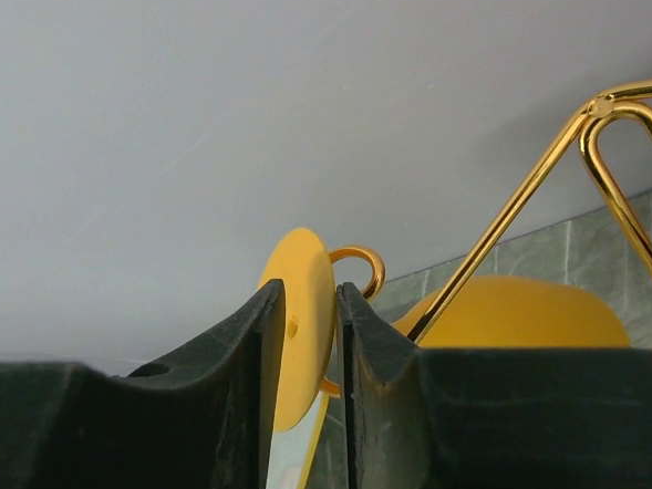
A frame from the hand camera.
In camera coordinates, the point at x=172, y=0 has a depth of 185 millimeters.
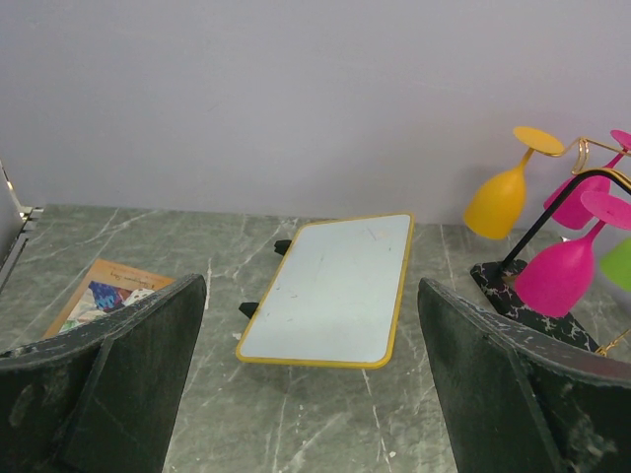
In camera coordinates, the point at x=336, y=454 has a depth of 470 millimeters.
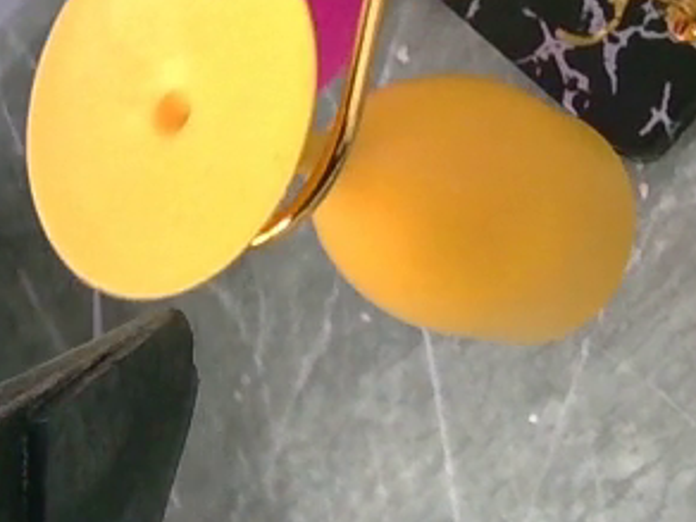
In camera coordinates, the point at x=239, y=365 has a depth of 541 millimeters.
